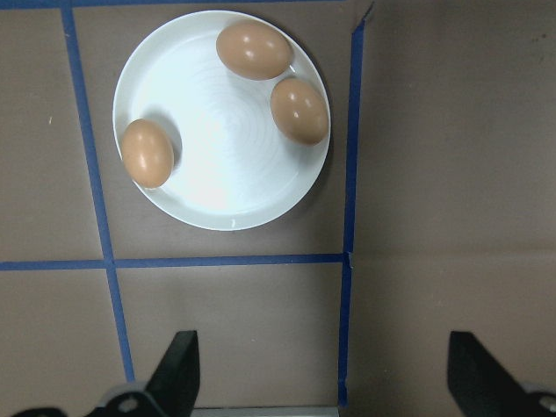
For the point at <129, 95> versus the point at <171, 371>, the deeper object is the point at <129, 95>.
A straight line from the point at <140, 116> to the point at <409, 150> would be 9.5 inches long.
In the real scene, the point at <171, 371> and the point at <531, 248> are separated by 15.8 inches, point to point.
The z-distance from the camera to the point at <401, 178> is 14.8 inches.
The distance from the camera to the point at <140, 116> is 13.9 inches.
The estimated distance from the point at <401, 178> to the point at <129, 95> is 9.9 inches.
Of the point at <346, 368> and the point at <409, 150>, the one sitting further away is the point at <346, 368>.
